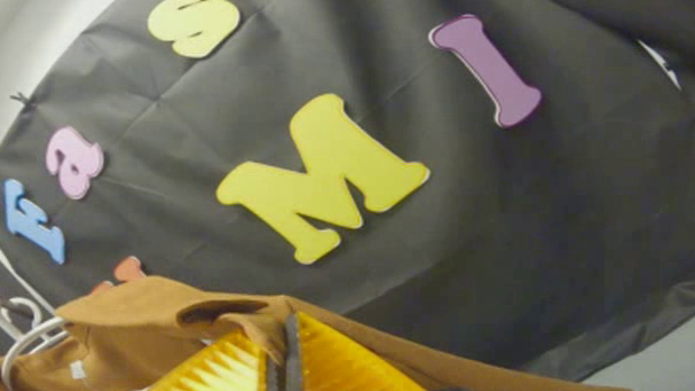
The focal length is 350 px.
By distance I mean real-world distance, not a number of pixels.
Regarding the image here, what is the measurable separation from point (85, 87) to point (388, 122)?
67.6 cm

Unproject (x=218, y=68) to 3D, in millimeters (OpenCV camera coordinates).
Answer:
(-230, -277, 580)

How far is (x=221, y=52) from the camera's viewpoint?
57.2cm

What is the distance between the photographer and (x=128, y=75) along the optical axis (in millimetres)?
580

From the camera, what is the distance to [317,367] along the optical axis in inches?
3.96

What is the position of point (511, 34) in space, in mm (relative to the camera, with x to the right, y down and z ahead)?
(357, -366, 556)

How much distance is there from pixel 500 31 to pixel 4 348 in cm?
150.1

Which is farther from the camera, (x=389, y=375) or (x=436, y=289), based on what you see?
(x=436, y=289)

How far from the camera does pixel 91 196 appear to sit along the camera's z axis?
2.203 ft

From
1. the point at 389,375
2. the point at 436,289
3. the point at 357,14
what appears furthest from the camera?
the point at 436,289

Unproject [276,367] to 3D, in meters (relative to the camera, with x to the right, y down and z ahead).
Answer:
(-0.021, 0.064, 0.100)

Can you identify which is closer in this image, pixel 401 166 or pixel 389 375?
pixel 389 375

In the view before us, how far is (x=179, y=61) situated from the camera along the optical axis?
57.7cm

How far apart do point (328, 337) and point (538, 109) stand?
2.258 ft

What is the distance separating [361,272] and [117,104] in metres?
0.684

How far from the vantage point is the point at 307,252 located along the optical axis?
2.389 feet

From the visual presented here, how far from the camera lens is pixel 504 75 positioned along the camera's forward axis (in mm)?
583

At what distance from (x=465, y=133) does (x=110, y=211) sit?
2.663ft

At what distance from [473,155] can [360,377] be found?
62.0 centimetres

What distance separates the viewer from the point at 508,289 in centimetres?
75.1

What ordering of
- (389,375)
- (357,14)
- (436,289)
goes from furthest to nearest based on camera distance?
(436,289), (357,14), (389,375)

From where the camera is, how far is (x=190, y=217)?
27.07 inches

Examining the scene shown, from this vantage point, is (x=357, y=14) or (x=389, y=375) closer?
(x=389, y=375)
